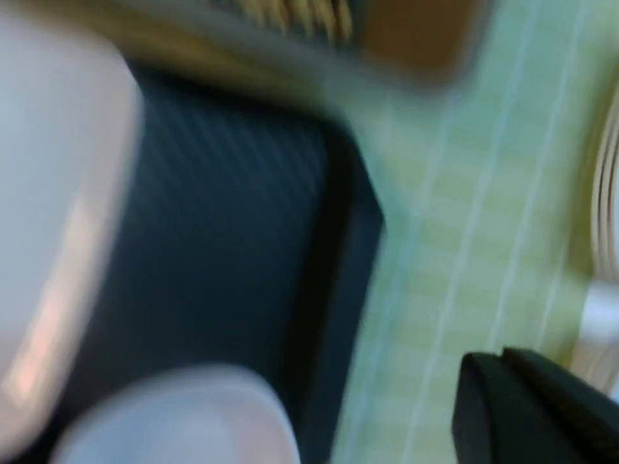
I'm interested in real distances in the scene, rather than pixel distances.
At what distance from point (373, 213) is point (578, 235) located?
20.0cm

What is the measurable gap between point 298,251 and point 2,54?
0.618 feet

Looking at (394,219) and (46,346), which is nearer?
(46,346)

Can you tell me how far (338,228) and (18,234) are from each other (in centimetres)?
18.0

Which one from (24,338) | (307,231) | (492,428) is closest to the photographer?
(492,428)

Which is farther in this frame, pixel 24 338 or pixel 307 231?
pixel 307 231

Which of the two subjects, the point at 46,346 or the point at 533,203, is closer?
the point at 46,346

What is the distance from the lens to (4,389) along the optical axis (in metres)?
0.285

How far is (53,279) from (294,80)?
18.1 cm

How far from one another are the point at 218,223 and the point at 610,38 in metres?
0.362

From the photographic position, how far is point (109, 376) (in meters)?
0.308

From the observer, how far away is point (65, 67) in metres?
0.294

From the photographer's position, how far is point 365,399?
383 millimetres

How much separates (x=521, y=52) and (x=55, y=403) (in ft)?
1.282

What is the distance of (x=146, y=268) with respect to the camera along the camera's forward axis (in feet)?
1.041

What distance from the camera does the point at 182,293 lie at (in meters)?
0.325

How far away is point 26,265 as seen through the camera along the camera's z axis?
290mm

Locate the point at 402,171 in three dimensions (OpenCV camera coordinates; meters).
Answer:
(0.062, -0.041, 0.394)

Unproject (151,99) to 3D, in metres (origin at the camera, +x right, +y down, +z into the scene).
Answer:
(-0.086, -0.072, 0.319)

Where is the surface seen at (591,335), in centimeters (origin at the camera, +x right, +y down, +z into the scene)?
(22.0, 8.1, 46.6)

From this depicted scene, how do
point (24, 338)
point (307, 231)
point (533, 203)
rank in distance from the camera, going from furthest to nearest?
point (533, 203) → point (307, 231) → point (24, 338)

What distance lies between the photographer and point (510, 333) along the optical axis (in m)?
0.435

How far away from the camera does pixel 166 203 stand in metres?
0.322
